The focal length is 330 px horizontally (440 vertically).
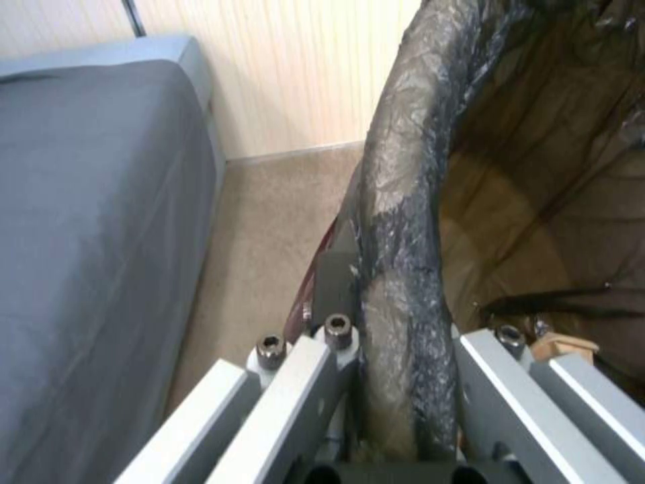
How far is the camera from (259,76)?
0.80 metres

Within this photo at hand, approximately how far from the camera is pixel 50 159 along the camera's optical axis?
47.2 cm

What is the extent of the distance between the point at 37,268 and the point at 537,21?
0.46m

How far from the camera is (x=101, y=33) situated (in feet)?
2.44

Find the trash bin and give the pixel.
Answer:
[403,221]

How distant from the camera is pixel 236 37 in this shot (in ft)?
2.47

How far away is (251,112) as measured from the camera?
33.39 inches

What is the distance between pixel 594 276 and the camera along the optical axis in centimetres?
21.2

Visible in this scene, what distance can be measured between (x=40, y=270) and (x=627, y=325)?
0.51 meters

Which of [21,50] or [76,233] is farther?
[21,50]

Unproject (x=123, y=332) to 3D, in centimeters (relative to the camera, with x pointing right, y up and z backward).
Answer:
(-23.8, -7.9, -38.9)

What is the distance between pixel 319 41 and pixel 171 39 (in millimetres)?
321

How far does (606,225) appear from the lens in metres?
0.20

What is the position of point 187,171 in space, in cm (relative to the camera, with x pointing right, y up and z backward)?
(-24.2, 9.6, -58.2)

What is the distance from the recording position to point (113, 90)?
57.6cm

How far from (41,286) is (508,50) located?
43.2 cm

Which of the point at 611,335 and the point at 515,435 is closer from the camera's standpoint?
the point at 515,435

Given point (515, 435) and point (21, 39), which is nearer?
point (515, 435)
